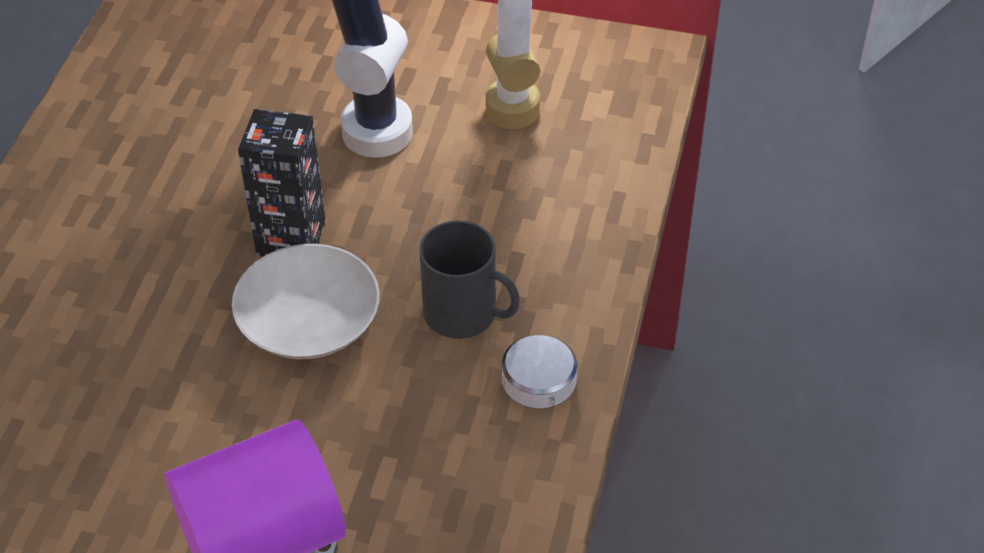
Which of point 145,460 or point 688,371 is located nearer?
point 145,460

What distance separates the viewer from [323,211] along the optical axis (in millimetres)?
1952

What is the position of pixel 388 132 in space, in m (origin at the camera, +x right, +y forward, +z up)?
(-0.132, 2.029, 0.184)

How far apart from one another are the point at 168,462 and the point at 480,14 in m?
0.828

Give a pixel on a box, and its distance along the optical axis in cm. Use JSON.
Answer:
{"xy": [281, 180], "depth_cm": 182.7}

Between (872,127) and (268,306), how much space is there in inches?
63.42

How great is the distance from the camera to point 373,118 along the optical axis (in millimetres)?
2018

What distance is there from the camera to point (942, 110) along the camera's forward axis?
122.86 inches

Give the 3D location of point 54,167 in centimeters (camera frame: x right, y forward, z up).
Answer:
(-56.1, 204.0, 14.1)

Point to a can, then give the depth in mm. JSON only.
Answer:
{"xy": [539, 371], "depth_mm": 1776}

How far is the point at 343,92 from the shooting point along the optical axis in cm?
213.0

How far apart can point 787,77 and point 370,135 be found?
1.398 m

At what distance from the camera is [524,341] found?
1804 mm

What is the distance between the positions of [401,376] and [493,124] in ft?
1.406

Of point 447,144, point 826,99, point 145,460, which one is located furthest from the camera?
point 826,99

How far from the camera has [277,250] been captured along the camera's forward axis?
1.888 metres

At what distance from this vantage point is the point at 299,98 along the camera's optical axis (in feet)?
6.964

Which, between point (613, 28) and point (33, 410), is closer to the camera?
point (33, 410)

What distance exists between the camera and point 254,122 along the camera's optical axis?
1.828 meters
